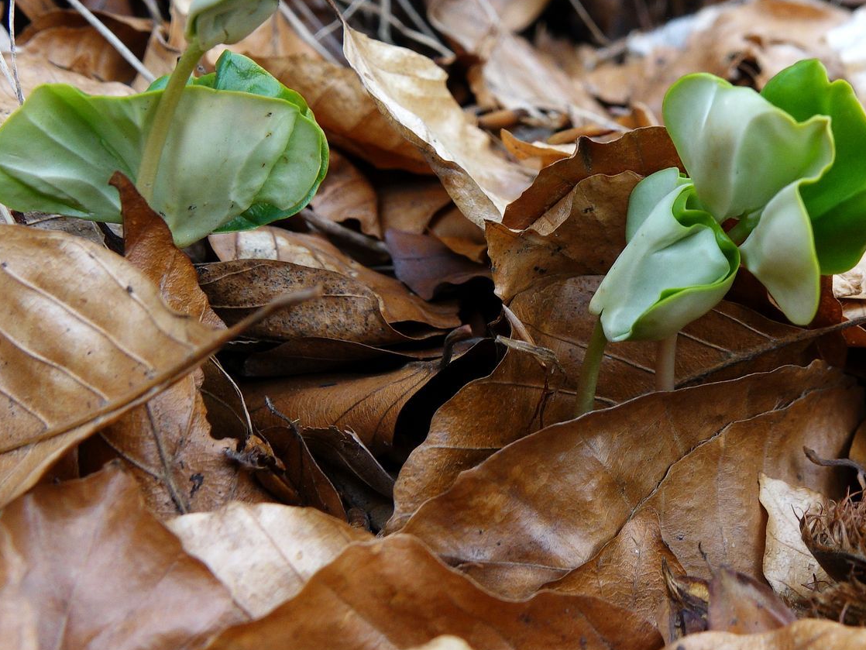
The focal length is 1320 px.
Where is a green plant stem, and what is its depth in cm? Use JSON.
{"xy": [165, 118], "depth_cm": 15.6}
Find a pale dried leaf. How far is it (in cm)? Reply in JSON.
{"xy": [263, 548], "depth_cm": 14.2}
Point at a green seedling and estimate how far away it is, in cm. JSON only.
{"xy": [182, 113], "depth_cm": 15.9}
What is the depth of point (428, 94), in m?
0.220
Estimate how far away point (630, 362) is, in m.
0.182
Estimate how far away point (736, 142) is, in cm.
14.2
